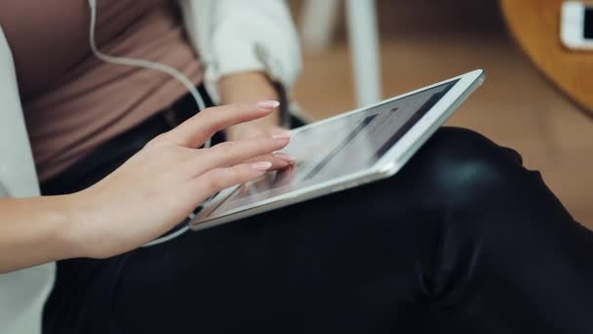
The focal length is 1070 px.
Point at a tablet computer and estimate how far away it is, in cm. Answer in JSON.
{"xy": [344, 151], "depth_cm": 79.1}
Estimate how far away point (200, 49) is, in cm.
108.5
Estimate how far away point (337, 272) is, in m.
0.788
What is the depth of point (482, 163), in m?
0.774
